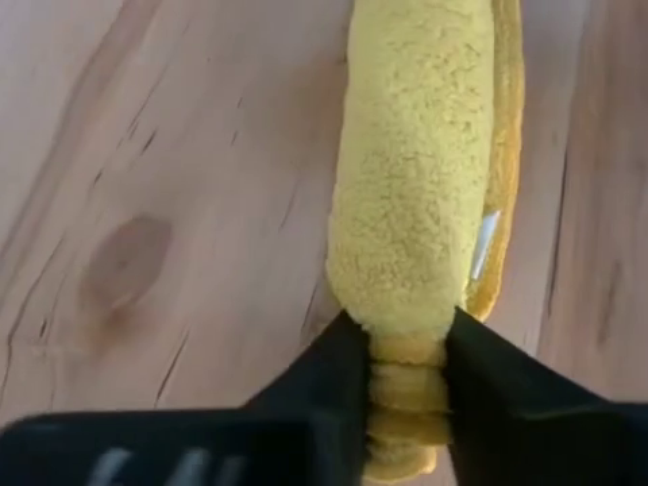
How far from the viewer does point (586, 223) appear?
0.117m

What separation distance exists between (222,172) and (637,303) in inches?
4.58

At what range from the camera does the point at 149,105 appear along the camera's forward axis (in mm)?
118

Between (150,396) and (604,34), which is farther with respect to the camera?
(604,34)

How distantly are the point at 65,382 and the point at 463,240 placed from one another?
0.093m

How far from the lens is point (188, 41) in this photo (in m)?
0.124

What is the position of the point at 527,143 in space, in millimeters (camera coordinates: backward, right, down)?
(-122, 58, -28)

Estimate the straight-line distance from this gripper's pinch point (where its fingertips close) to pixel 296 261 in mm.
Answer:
29

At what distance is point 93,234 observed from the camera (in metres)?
0.109

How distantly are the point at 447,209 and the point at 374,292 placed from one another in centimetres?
2.3

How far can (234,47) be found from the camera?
0.406 ft

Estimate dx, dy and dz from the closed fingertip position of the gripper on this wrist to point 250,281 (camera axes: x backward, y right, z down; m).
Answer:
(-0.001, -0.037, -0.010)

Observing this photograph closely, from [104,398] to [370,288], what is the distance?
0.065m

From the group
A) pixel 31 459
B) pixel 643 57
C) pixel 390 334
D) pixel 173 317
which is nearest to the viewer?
pixel 31 459

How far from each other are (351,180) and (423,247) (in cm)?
2.2

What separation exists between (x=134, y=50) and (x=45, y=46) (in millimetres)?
22

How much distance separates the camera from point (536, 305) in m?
0.111

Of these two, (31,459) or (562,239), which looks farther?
(562,239)

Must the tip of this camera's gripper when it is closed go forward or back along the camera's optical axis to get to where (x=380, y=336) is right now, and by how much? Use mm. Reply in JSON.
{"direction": "back", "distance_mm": 24}

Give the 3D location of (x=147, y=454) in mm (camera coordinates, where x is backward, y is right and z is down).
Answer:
(-38, -15, 18)

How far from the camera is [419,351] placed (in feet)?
0.272

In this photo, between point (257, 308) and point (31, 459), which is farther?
point (257, 308)

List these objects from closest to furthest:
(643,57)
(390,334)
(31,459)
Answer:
1. (31,459)
2. (390,334)
3. (643,57)

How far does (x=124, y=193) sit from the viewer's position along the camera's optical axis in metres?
0.112

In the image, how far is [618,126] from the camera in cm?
12.5

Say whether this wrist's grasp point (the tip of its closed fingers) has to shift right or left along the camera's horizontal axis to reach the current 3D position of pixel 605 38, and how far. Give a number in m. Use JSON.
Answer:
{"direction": "right", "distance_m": 0.071}

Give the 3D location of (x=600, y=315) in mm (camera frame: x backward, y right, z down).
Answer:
(-111, 73, 19)
